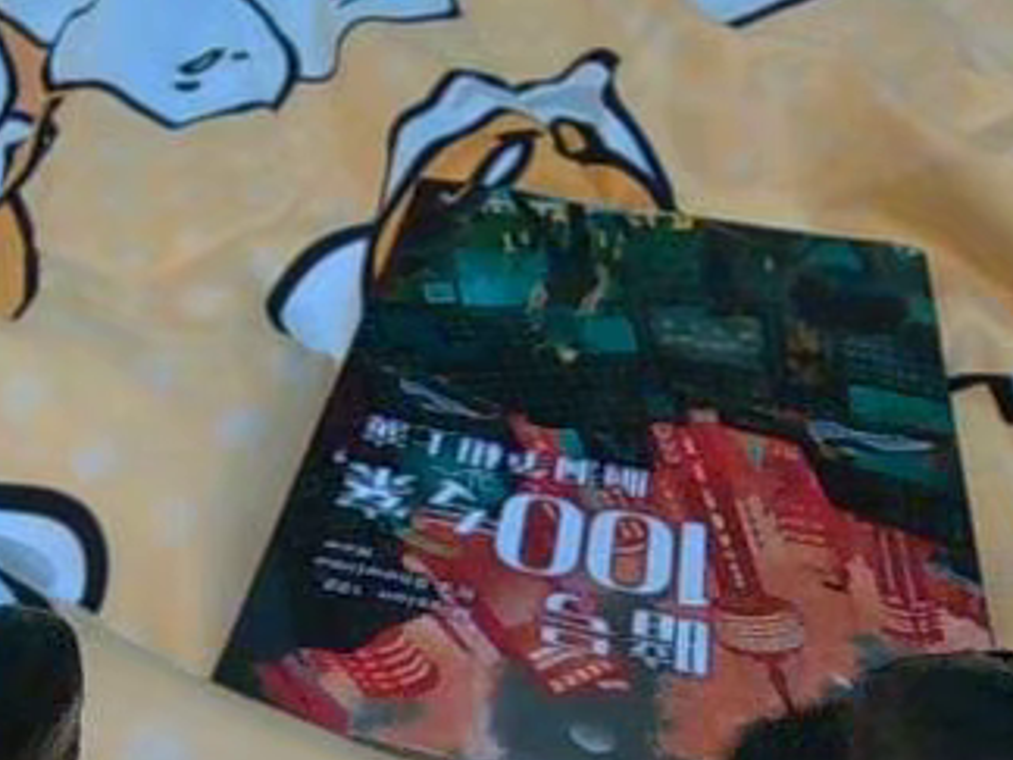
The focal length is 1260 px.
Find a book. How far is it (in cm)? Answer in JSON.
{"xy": [626, 492], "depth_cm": 26.2}
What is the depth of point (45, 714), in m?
0.096
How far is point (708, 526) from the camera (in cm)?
25.6
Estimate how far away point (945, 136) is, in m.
0.364
